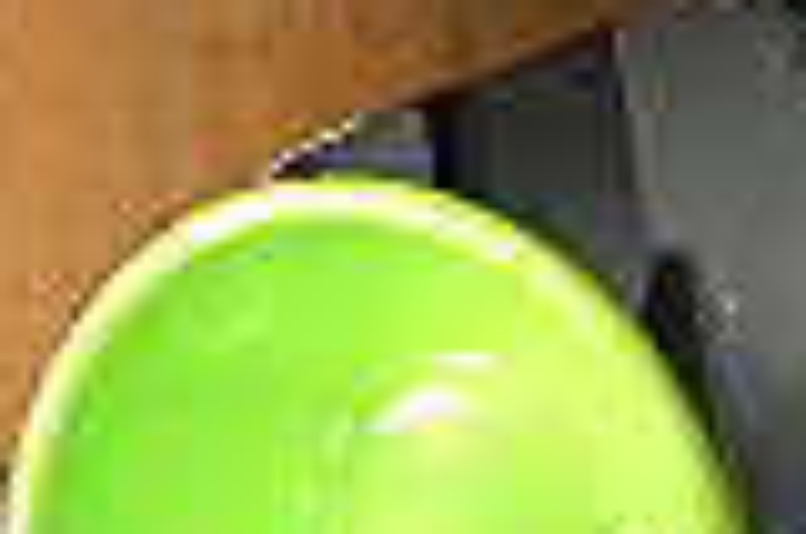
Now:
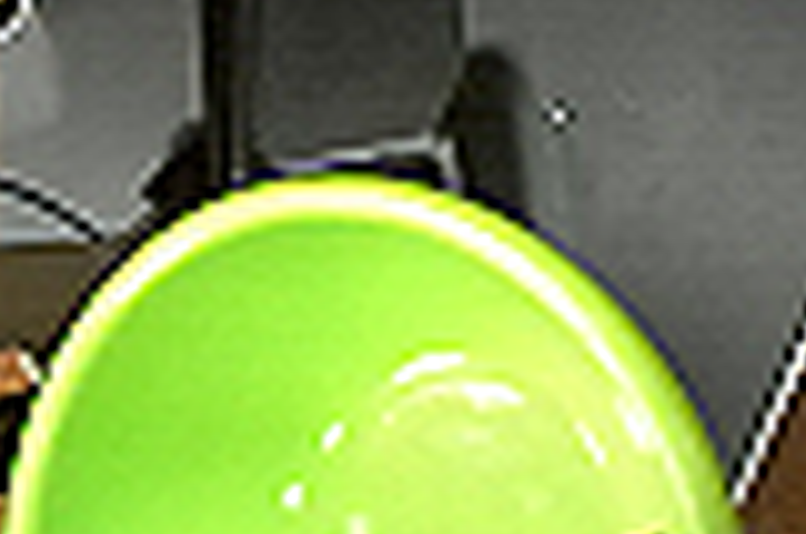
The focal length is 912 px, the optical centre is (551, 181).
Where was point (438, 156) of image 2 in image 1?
hidden
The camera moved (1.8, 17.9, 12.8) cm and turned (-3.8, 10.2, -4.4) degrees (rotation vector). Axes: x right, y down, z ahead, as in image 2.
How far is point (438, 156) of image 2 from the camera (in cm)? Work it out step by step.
In image 1: hidden, so can't triangulate
Depth ≈ 49.9 cm
